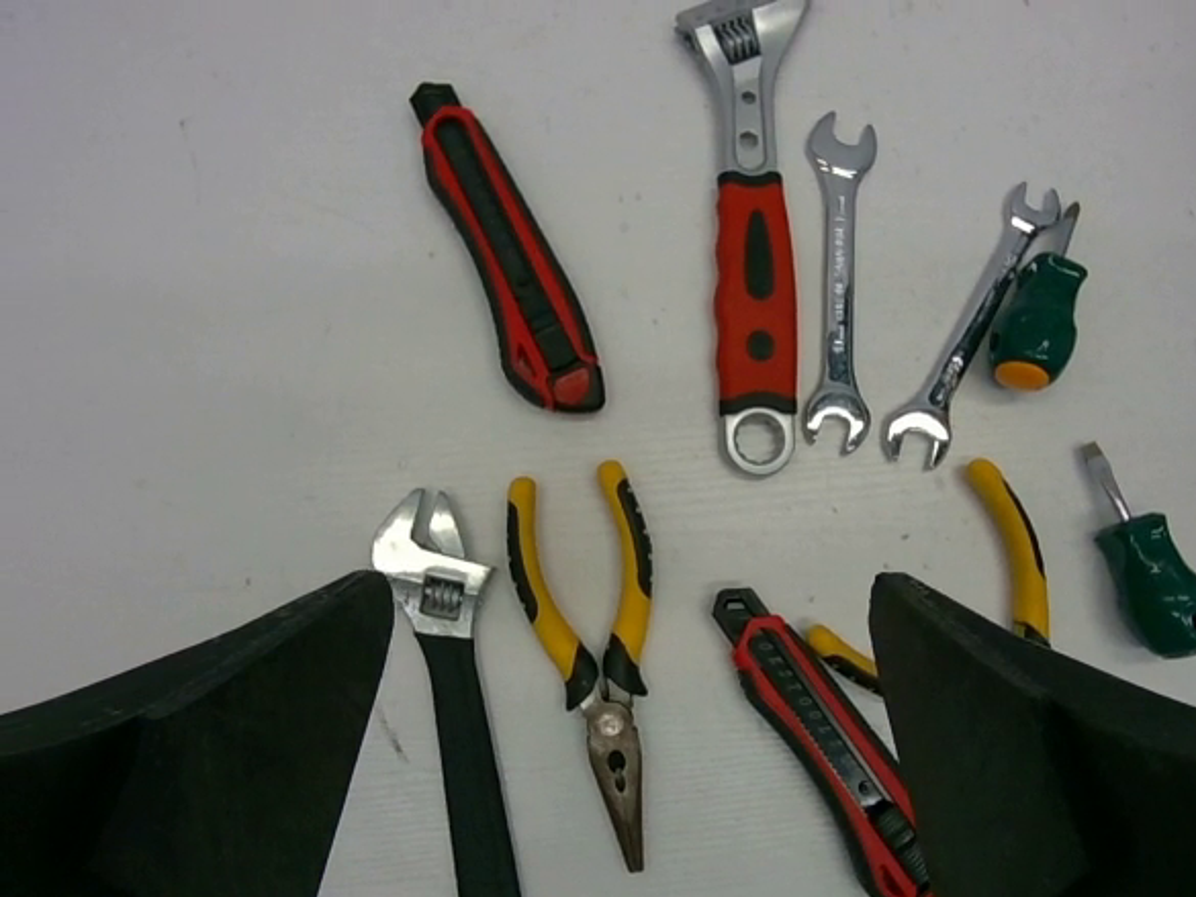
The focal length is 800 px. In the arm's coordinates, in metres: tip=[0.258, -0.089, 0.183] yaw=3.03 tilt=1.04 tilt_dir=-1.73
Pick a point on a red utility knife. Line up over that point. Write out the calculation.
Red utility knife: at (546, 348)
Spot straight below the gripper: (614, 607)
Gap right in the image ≈ -0.028 m
Gap up in the image ≈ 0.105 m
Image right, in the arm's axes = (cos(yaw), sin(yaw)) = (cos(3.03), sin(3.03)) = (-0.994, 0.111)
Image up, in the arm's axes = (-sin(yaw), cos(yaw)) = (-0.111, -0.994)
Move = gap right × image right + gap up × image up = -0.028 × (-0.994, 0.111) + 0.105 × (-0.111, -0.994) = (0.016, -0.107) m
Target = tip + move = (0.258, -0.089) + (0.016, -0.107) = (0.274, -0.196) m
Distance to move = √(0.016² + (-0.107)²) = 0.108 m
Lined up before the move (within 0.02 m)? 0.108 ≥ 0.02, so no
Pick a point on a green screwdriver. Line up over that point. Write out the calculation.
Green screwdriver: at (1166, 601)
Spot straight below the gripper: (614, 607)
Gap right in the image ≈ 0.224 m
Gap up in the image ≈ 0.000 m
Image right, in the arm's axes = (cos(yaw), sin(yaw)) = (cos(3.03), sin(3.03)) = (-0.994, 0.111)
Image up, in the arm's axes = (-sin(yaw), cos(yaw)) = (-0.111, -0.994)
Move = gap right × image right + gap up × image up = 0.224 × (-0.994, 0.111) + 0.000 × (-0.111, -0.994) = (-0.223, 0.025) m
Target = tip + move = (0.258, -0.089) + (-0.223, 0.025) = (0.035, -0.064) m
Distance to move = √((-0.223)² + 0.025²) = 0.224 m
Lined up before the move (within 0.02 m)? 0.224 ≥ 0.02, so no
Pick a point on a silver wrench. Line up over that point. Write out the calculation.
Silver wrench: at (839, 162)
Spot straight below the gripper: (614, 607)
Gap right in the image ≈ 0.101 m
Gap up in the image ≈ 0.200 m
Image right, in the arm's axes = (cos(yaw), sin(yaw)) = (cos(3.03), sin(3.03)) = (-0.994, 0.111)
Image up, in the arm's axes = (-sin(yaw), cos(yaw)) = (-0.111, -0.994)
Move = gap right × image right + gap up × image up = 0.101 × (-0.994, 0.111) + 0.200 × (-0.111, -0.994) = (-0.123, -0.188) m
Target = tip + move = (0.258, -0.089) + (-0.123, -0.188) = (0.135, -0.277) m
Distance to move = √((-0.123)² + (-0.188)²) = 0.225 m
Lined up before the move (within 0.02 m)? 0.225 ≥ 0.02, so no
